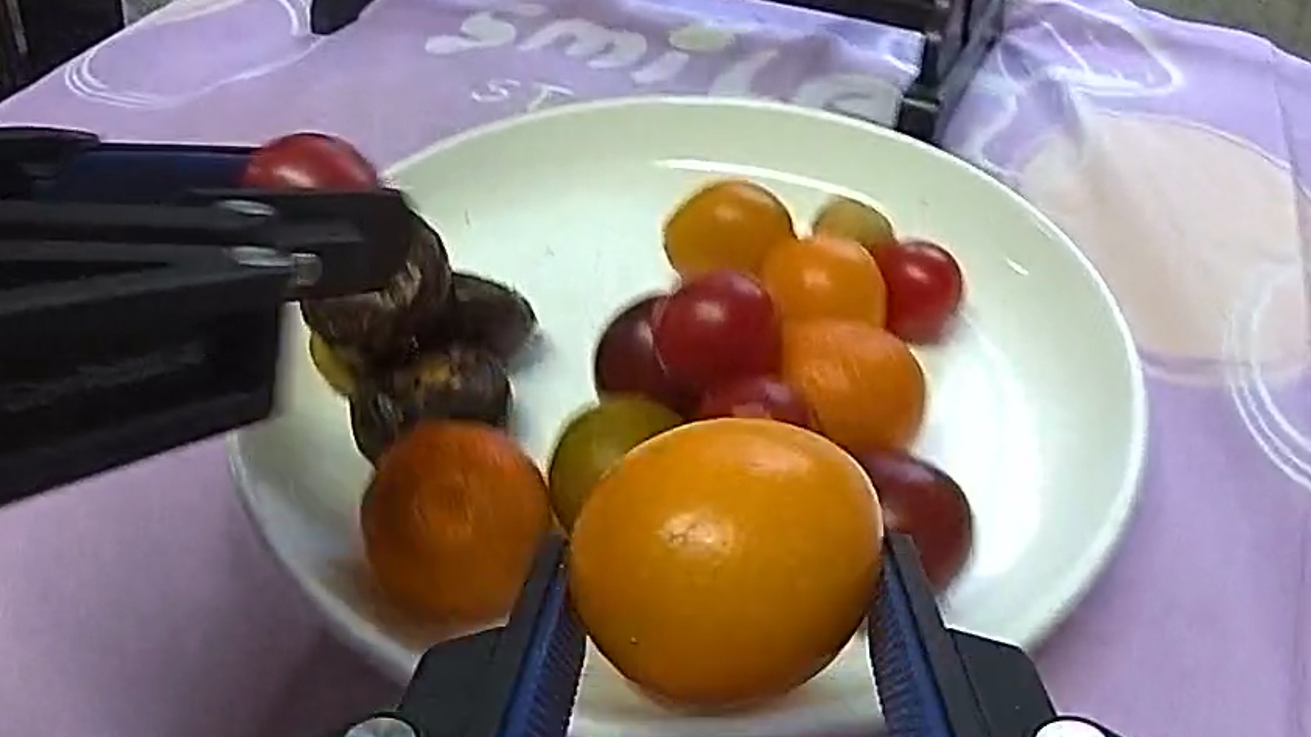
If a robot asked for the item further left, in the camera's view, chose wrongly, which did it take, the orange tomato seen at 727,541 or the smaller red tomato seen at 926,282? the smaller red tomato
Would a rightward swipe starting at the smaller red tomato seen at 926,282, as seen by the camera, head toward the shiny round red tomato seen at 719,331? no
